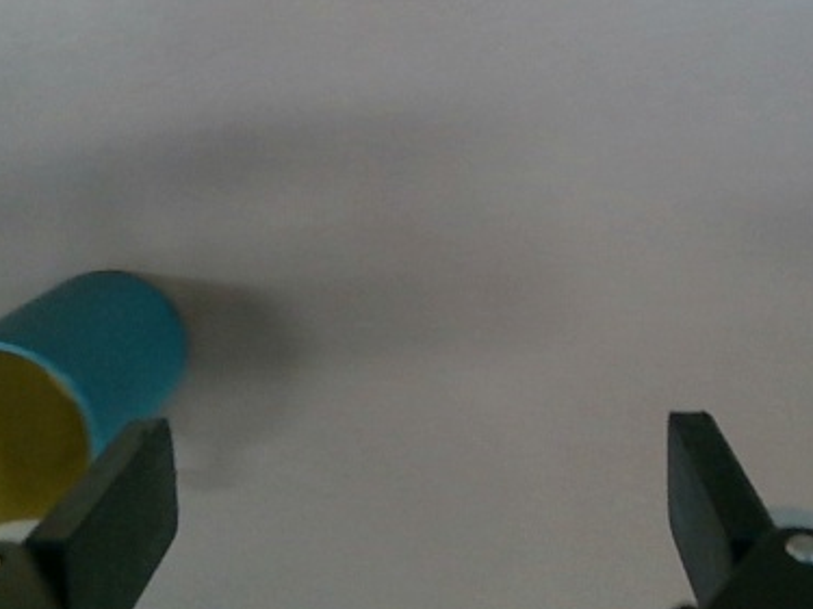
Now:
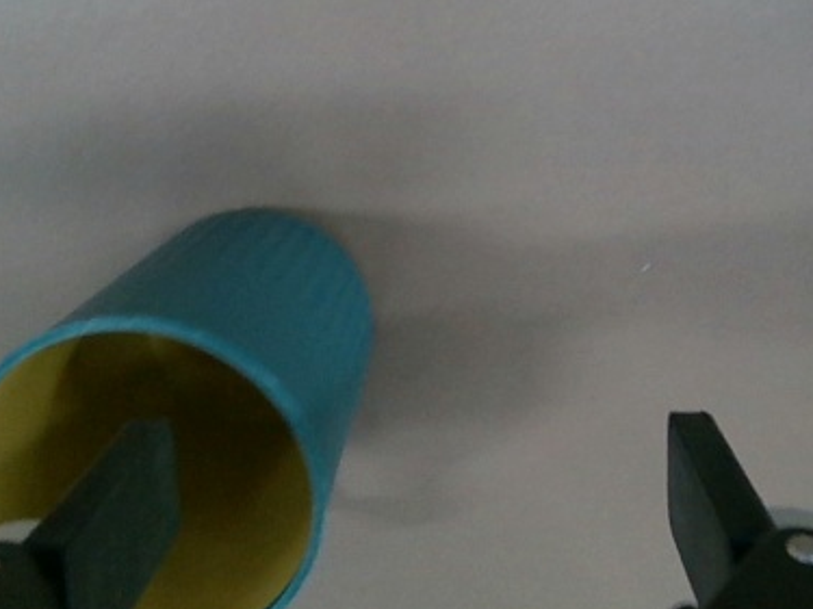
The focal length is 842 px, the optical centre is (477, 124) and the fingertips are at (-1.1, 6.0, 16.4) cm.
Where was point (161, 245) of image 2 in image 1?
[42, 293]
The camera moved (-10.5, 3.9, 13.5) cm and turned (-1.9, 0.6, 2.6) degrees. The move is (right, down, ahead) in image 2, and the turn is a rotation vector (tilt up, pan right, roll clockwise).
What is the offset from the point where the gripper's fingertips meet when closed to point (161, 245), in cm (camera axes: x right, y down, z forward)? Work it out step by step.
Match in image 1: (42, 293)
Lens distortion: small
Without the rotation = (42, 293) rotated by (1.9, -0.6, -2.6) degrees = (41, 285)
Parallax in x = 41 - 161 = -120 px
Pixels from centre = 41 - 477 = -436 px
Depth = (focal length · move right - pixels from centre · move ahead) / parallax = (842 · (-10.5) - (-436) · 13.5) / (-120) = (-8841 - (-5886)) / (-120) = -2955 / (-120) = 24.6 cm
Right of the camera = (x - centre x) · depth / focal length = (161 - 477) · 24.6 / 842 = -9.2 cm
Down from the camera = (y - centre y) · depth / focal length = (245 - 124) · 24.6 / 842 = 3.5 cm
Offset = (right, down, depth) - fingertips = (-9.2, 3.5, 24.6) - (-1.1, 6.0, 16.4) = (-8.1, -2.5, 8.2) cm
Would the fingertips close on that exact spot? no
